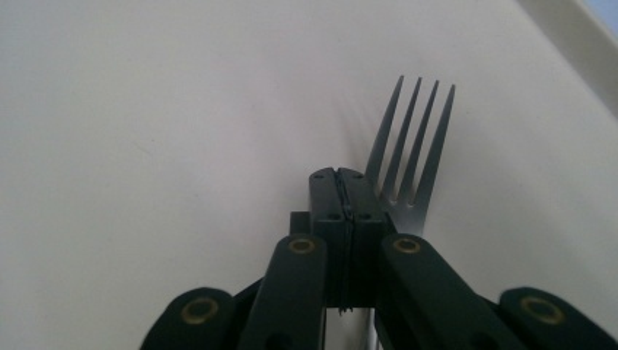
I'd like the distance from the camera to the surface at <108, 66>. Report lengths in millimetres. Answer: 130 millimetres
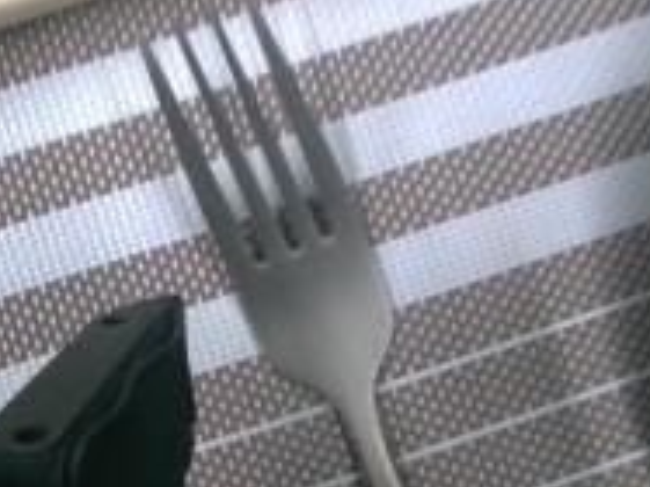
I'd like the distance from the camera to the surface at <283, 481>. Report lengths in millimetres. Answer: 128 millimetres
